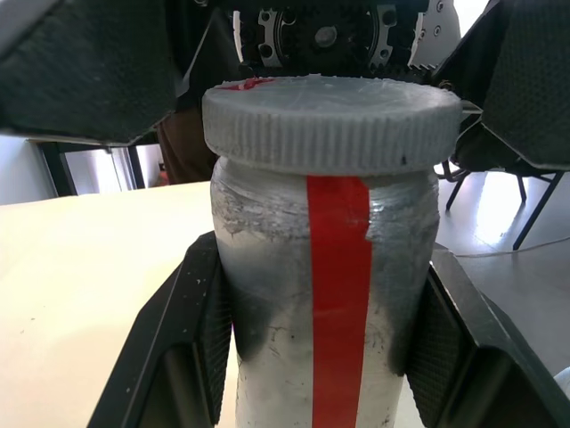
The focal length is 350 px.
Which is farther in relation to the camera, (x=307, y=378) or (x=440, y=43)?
(x=440, y=43)

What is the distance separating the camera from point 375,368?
2.78 inches

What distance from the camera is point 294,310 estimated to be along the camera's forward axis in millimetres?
64

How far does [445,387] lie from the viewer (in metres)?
0.061

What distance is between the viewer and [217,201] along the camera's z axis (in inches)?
2.61

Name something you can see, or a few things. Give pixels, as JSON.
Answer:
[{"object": "grey floor", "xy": [499, 295]}]

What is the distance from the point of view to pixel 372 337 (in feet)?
0.218

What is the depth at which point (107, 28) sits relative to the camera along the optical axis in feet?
0.198

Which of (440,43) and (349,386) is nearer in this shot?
(349,386)

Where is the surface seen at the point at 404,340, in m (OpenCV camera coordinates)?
(0.025, 0.026, 0.071)

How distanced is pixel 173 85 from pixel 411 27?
0.067m

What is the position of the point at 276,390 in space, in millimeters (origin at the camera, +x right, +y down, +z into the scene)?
(-2, 38, 74)

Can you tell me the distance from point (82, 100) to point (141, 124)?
0.011 m

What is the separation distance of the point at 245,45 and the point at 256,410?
9.9cm

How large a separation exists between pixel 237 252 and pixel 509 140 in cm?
5.6

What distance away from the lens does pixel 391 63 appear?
102mm

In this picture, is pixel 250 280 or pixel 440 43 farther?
pixel 440 43

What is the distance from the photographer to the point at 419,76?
102 millimetres
